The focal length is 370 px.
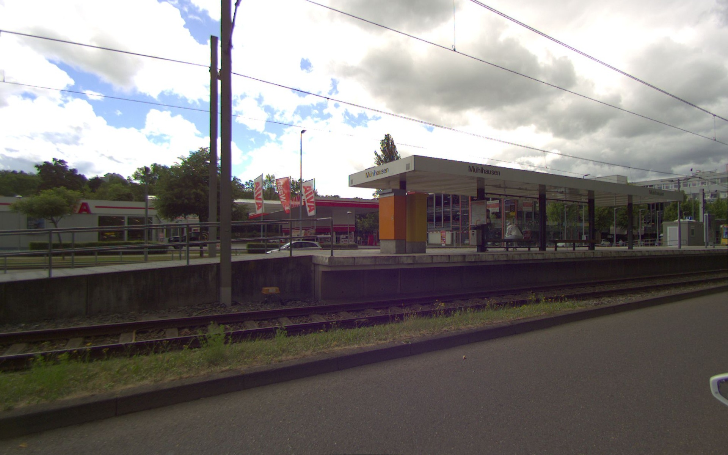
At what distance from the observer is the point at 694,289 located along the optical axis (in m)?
9.61

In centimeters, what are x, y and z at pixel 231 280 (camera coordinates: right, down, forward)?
(-314, 112, 868)

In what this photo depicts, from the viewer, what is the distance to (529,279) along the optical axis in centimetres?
1335

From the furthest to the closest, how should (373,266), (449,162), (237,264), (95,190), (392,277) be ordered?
(95,190), (449,162), (392,277), (373,266), (237,264)

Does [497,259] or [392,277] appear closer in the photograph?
[392,277]

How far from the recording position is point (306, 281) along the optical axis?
9576 millimetres

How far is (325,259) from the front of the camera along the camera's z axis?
8753 millimetres

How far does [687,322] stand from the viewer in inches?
247

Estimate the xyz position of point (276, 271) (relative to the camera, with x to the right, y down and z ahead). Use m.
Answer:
(-2.24, 0.98, 9.25)

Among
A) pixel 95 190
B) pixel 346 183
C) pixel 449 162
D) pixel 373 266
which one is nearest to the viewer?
pixel 373 266

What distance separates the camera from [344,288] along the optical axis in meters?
9.66

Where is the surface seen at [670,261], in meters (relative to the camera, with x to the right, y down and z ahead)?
(15.59, 1.51, 19.15)

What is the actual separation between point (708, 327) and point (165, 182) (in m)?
27.8

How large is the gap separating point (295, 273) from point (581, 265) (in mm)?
11881

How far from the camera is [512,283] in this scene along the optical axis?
1238 cm

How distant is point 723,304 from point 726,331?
3013mm

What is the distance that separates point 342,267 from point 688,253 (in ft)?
69.9

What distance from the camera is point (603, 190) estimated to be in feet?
53.2

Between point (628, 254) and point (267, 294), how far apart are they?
15033mm

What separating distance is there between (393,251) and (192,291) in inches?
198

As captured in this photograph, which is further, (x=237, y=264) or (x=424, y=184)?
(x=424, y=184)

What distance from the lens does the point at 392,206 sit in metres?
11.9

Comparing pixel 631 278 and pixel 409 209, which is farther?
pixel 631 278
